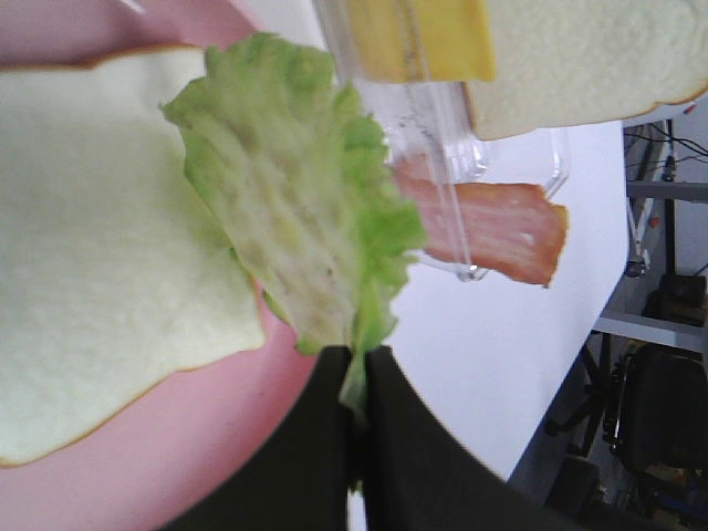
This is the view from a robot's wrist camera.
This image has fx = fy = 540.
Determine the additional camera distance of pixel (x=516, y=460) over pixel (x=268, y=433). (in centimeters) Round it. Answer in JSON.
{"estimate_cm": 25}
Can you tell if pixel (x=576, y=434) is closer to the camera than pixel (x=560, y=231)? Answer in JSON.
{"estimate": false}
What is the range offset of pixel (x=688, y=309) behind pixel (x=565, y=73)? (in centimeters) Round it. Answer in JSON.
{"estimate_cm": 320}
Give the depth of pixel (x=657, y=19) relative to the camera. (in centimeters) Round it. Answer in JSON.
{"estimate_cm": 27}
